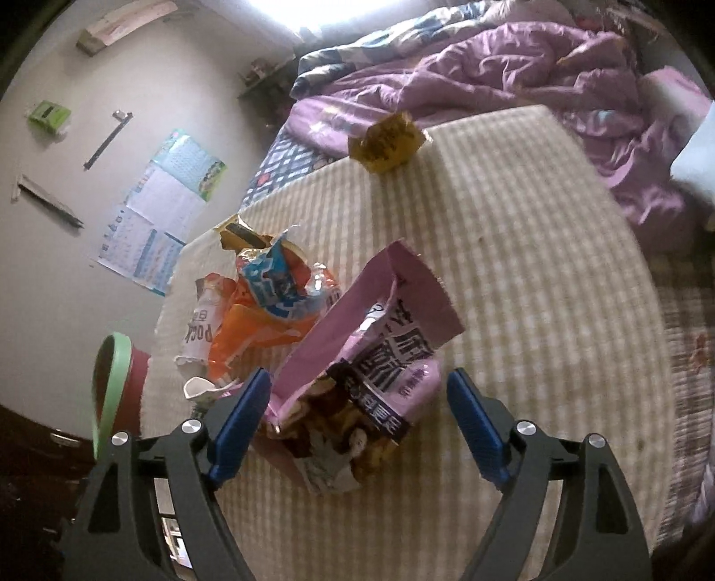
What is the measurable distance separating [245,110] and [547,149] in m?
2.742

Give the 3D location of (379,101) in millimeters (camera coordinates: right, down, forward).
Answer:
(76, -736, 817)

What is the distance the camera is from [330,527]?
0.408ft

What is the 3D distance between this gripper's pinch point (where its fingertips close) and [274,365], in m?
0.091

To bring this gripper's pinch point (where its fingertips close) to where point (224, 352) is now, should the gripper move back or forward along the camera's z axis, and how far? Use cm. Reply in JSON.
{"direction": "forward", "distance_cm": 4.1}

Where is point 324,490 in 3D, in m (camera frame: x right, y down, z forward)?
(-0.017, 0.093, 0.112)

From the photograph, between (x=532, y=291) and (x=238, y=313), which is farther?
(x=238, y=313)

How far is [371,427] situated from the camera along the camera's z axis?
10.6cm

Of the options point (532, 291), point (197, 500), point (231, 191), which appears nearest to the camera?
point (197, 500)

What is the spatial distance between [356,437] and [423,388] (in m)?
0.036

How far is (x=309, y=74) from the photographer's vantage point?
3.703 ft

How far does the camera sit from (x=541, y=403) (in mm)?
104

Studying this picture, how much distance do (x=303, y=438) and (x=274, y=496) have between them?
88mm

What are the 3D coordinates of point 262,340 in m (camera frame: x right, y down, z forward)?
(-0.064, 0.026, 0.173)

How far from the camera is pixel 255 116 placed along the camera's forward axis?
6.789 feet

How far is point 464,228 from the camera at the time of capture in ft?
0.529

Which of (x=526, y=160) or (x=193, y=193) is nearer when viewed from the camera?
(x=526, y=160)

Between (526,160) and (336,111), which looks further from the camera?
(336,111)

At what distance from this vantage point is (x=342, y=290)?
0.186 metres

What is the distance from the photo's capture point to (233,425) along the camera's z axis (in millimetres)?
76

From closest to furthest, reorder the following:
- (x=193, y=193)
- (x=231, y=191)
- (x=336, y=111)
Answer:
1. (x=336, y=111)
2. (x=193, y=193)
3. (x=231, y=191)

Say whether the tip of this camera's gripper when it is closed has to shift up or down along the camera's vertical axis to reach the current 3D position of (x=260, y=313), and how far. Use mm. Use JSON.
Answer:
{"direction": "up", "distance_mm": 29}

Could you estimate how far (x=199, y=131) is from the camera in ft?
5.126

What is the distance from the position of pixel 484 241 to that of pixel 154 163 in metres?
2.021

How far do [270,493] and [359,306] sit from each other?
148 mm

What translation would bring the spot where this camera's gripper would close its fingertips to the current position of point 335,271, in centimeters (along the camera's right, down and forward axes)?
(-1.7, -5.8, 6.8)

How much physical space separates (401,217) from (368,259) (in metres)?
0.039
